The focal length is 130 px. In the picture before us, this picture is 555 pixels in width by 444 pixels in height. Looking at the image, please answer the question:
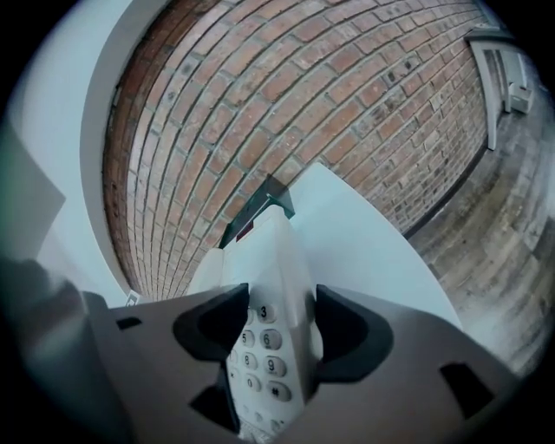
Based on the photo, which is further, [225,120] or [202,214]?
[202,214]

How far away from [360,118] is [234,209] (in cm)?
45.9

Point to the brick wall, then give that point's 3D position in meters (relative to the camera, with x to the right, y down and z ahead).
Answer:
(259,104), at (-0.052, -0.271, 0.247)

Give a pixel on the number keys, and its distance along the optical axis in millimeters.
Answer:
(272, 339), 71 millimeters

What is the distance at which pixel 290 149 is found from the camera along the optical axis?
0.318m

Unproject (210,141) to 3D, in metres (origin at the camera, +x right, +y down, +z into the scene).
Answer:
(-0.187, -0.204, 0.288)

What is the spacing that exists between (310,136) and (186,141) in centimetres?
32.9

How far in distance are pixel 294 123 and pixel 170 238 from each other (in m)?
0.651

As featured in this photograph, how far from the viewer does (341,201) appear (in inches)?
8.32

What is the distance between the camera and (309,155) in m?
0.329

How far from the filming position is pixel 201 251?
1.765 feet

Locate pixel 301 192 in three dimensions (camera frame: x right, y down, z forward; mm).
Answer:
(48, -67, 318)

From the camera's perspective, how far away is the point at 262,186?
13.54 inches

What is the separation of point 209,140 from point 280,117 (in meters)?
0.190

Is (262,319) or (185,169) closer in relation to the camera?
(262,319)

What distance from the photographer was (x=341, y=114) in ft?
0.861

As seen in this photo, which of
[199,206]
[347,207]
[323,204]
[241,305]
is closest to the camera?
[241,305]

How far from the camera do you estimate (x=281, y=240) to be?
0.103m

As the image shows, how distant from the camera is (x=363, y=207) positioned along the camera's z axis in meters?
0.172
